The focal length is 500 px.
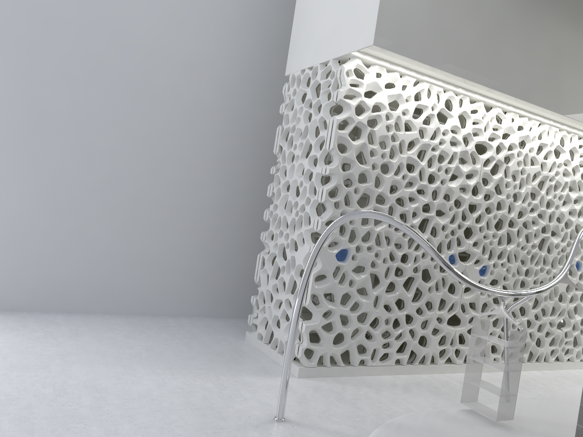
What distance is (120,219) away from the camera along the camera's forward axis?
610 centimetres

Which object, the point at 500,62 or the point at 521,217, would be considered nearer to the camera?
the point at 500,62

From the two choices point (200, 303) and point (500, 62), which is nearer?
point (500, 62)

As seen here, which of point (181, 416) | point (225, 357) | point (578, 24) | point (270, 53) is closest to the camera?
point (181, 416)

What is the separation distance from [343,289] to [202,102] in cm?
312

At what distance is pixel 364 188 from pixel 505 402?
2.24 meters

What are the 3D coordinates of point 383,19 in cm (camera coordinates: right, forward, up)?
(81, 445, 176)

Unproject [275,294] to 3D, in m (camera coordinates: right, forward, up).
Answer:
(-0.17, 5.44, -0.82)

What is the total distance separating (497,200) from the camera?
5930mm

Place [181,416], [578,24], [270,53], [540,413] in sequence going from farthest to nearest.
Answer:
[270,53] > [578,24] > [540,413] > [181,416]

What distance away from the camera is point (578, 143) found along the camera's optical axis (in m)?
6.58

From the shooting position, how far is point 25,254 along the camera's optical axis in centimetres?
564

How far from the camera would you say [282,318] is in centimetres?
524

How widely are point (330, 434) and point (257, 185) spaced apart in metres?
3.91

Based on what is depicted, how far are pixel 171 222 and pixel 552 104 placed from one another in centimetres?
470

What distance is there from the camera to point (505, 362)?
386 centimetres

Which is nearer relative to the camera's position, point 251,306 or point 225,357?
point 225,357

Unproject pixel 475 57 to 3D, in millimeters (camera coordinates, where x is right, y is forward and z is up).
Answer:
(1824, 5015, 1597)

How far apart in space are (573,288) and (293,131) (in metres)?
4.41

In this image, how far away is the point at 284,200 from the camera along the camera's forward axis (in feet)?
18.2

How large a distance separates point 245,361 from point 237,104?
3.36 metres

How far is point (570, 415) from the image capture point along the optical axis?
4.45 m

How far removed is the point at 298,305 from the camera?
3743 millimetres
